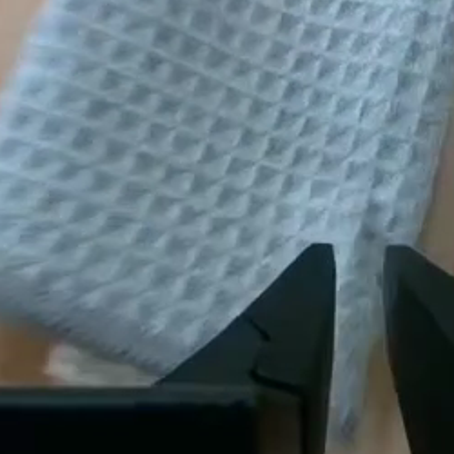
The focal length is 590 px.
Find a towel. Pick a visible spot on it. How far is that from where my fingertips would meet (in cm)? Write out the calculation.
Where the fingertips would meet: pixel (369, 275), depth ≈ 11.0 cm
Towel: pixel (215, 131), depth ≈ 13.6 cm
Forward = object depth − fingertip depth = 13.6 − 11.0 = 2.6 cm
Right of the fingertips ≈ -3.3 cm
Down from the fingertips ≈ -2.8 cm
Distance = √(forward² + right² + down²) = √(2.6² + (-3.3)² + (-2.8)²) = 5.0 cm
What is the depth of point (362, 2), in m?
0.145
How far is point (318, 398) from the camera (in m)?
0.073
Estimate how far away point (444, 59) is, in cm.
14.0
